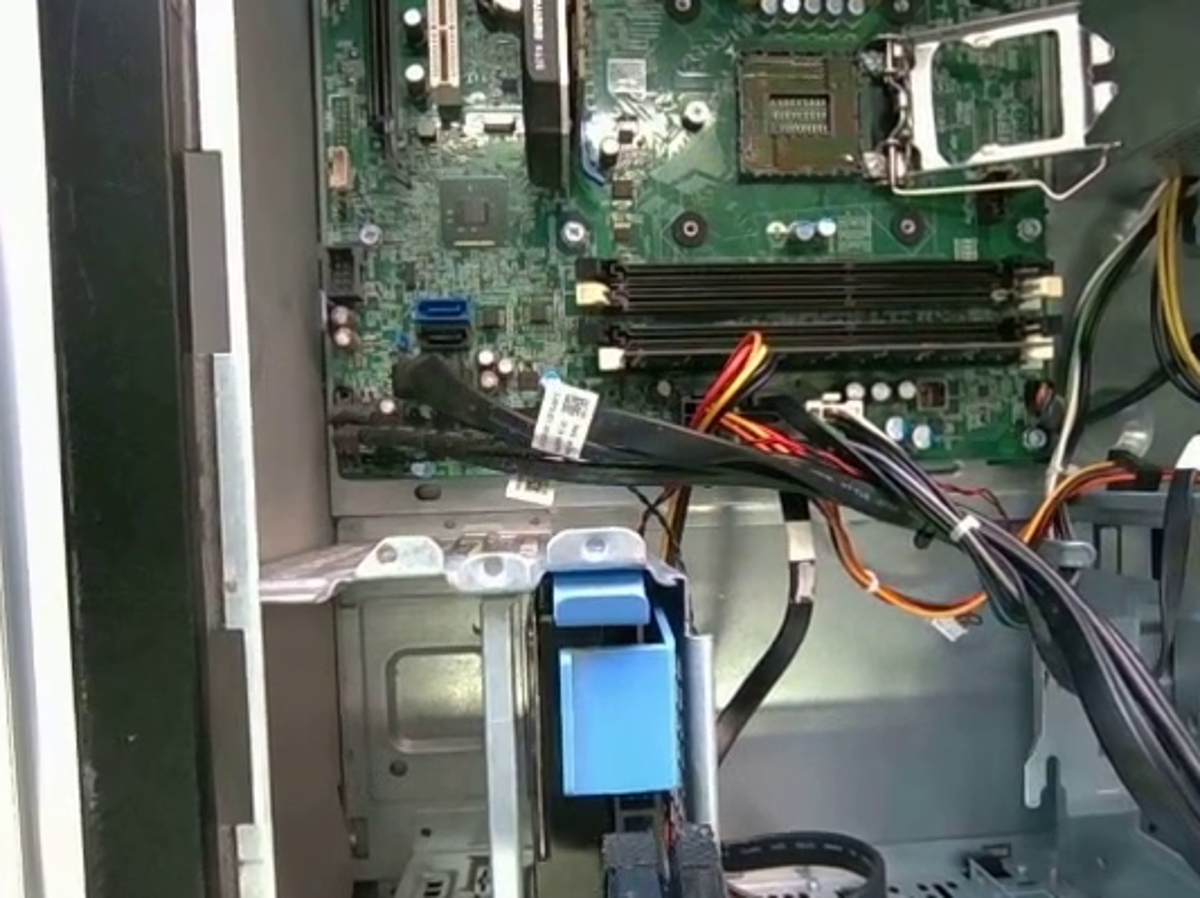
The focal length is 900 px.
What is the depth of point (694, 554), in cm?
31.7
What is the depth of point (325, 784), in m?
0.28
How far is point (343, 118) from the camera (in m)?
0.29
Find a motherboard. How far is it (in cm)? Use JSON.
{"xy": [606, 165], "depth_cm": 29.4}
